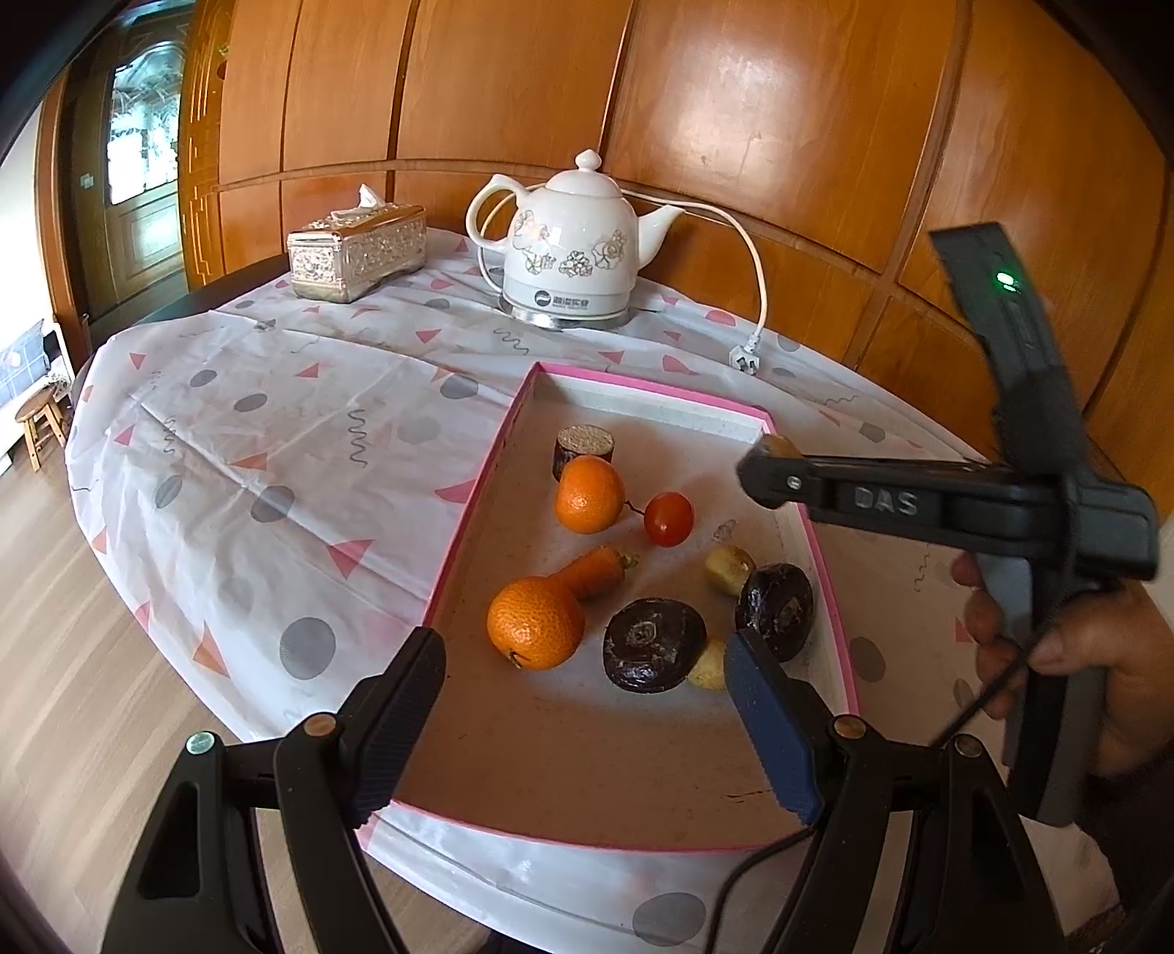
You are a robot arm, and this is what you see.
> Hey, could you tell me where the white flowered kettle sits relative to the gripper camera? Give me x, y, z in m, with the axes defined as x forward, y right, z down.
(0.391, -0.006, -0.261)
